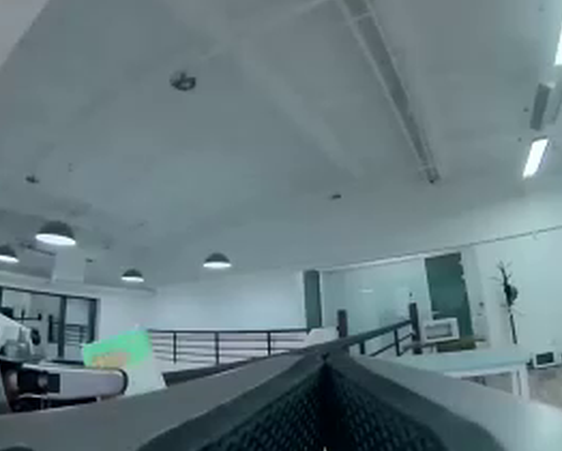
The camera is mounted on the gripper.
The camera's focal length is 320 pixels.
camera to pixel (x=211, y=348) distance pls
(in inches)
227.6in
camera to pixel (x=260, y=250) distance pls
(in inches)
251.8in
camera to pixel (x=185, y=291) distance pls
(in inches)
248.4in
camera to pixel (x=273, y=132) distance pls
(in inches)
160.4in
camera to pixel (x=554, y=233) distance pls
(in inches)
170.6in
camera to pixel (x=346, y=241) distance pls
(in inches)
232.4in
